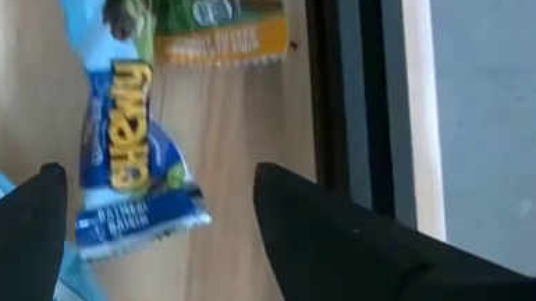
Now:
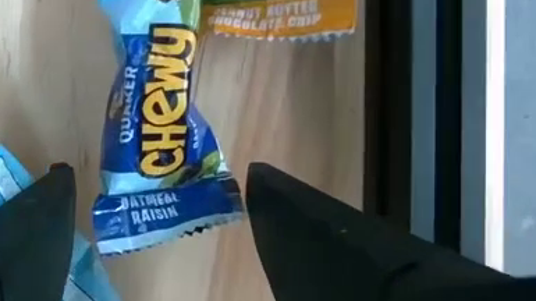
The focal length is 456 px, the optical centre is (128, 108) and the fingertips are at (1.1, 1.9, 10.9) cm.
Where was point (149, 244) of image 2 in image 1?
[124, 249]
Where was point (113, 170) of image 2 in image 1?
[88, 188]
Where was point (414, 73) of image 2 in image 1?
[345, 84]
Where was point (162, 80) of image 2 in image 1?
[123, 108]
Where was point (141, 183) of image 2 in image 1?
[113, 198]
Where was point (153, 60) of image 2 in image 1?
[115, 92]
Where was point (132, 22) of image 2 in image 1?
[96, 60]
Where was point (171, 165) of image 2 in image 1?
[139, 179]
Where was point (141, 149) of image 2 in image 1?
[110, 169]
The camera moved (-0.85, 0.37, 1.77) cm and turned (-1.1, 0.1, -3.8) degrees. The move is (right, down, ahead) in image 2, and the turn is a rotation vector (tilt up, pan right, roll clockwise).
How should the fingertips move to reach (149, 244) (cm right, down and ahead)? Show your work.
Match in image 1: (124, 249)
Lens distortion: small
Corrected for the turn = (124, 249) rotated by (1.1, -0.1, 3.8) degrees = (114, 239)
Disparity in x = 114 − 149 = -35 px
Pixels from centre = 114 − 128 = -14 px
Depth = (focal length × move right − pixels from centre × move ahead) / disparity = (456 × (-0.85) − (-14) × 1.77) / (-35) = (-387.6 − (-24.78)) / (-35) = -362.82 / (-35) = 10.4 cm
Right of the camera = (x − centre x) × depth / focal length = (149 − 128) × 10.4 / 456 = 0.5 cm
Down from the camera = (y − centre y) × depth / focal length = (244 − 108) × 10.4 / 456 = 3.1 cm
Offset = (right, down, depth) − fingertips = (0.5, 3.1, 10.4) − (1.1, 1.9, 10.9) = (-0.6, 1.2, -0.5) cm
Between the fingers? maybe
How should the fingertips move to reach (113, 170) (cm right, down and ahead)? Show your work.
Match in image 1: (88, 188)
Lens distortion: small
Corrected for the turn = (88, 188) rotated by (1.1, -0.1, 3.8) degrees = (82, 176)
Disparity in x = 82 − 113 = -31 px
Pixels from centre = 82 − 128 = -46 px
Depth = (focal length × move right − pixels from centre × move ahead) / disparity = (456 × (-0.85) − (-46) × 1.77) / (-31) = (-387.6 − (-81.42)) / (-31) = -306.18 / (-31) = 9.9 cm
Right of the camera = (x − centre x) × depth / focal length = (113 − 128) × 9.9 / 456 = -0.3 cm
Down from the camera = (y − centre y) × depth / focal length = (170 − 108) × 9.9 / 456 = 1.3 cm
Offset = (right, down, depth) − fingertips = (-0.3, 1.3, 9.9) − (1.1, 1.9, 10.9) = (-1.4, -0.6, -1.0) cm
Between the fingers? yes
